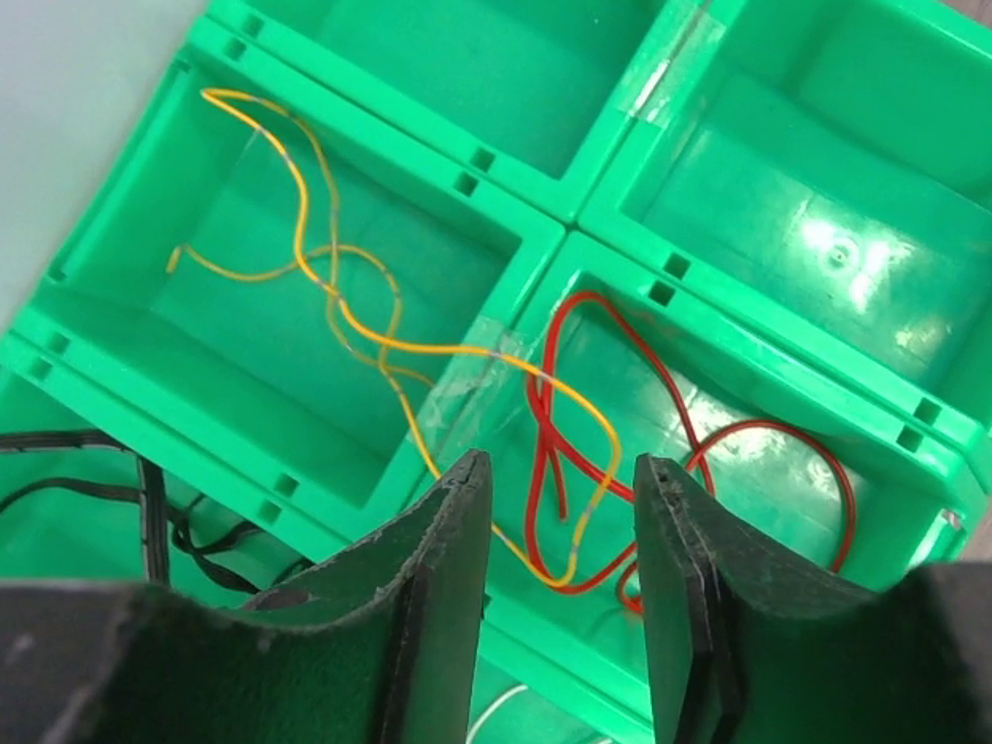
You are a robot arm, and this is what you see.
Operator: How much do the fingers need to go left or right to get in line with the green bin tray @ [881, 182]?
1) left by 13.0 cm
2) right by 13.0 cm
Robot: 2
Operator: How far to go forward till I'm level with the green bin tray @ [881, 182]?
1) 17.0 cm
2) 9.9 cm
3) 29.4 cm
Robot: 1
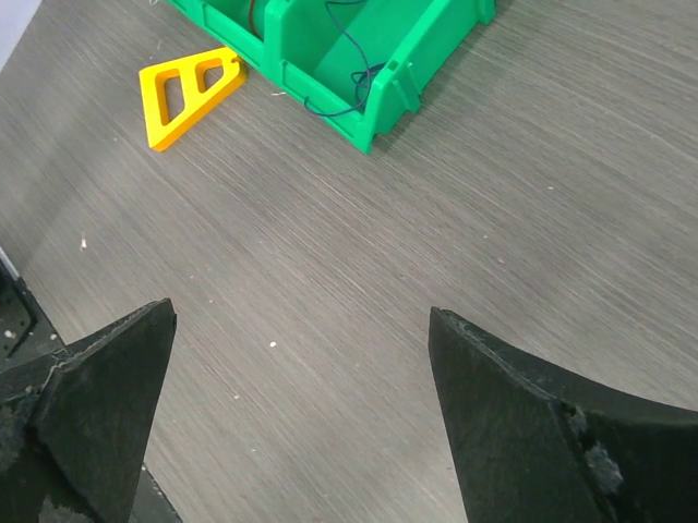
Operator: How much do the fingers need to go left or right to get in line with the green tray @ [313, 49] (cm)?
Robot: right by 0.7 cm
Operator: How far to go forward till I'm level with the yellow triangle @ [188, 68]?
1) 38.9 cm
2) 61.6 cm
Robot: 1
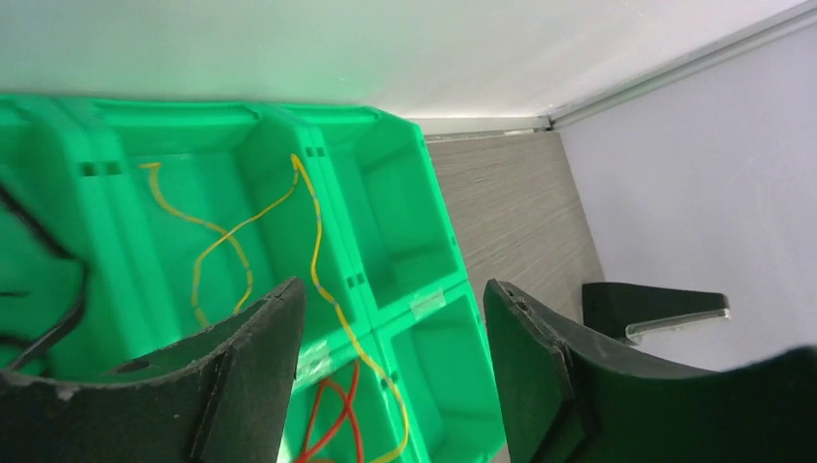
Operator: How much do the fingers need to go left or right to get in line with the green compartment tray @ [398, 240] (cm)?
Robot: left by 0.6 cm
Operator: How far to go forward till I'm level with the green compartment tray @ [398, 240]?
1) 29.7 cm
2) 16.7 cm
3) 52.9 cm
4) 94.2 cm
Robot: 2
